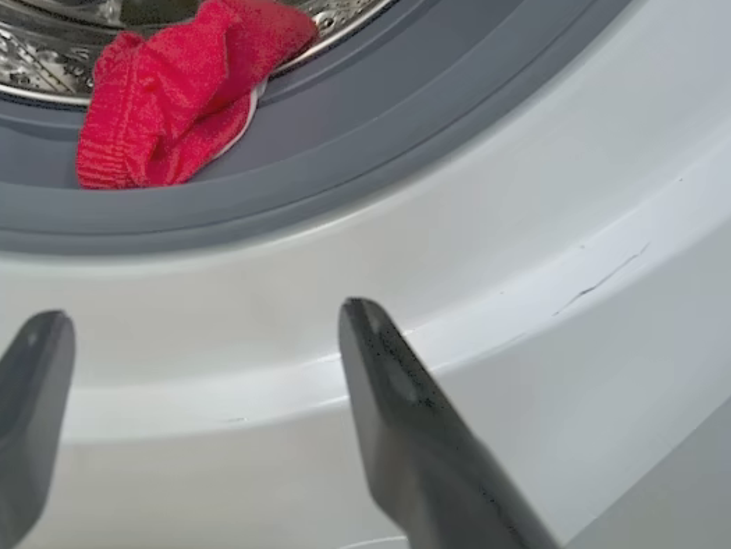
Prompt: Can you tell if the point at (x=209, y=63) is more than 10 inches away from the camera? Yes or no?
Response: no

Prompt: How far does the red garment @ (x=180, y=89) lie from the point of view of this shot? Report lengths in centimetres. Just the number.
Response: 19.2

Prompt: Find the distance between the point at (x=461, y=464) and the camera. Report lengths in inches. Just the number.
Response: 3.0

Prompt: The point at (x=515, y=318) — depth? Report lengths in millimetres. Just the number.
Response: 249

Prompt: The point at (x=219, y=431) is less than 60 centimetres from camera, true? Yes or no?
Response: yes

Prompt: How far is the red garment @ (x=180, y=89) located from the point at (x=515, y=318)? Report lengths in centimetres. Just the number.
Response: 13.7

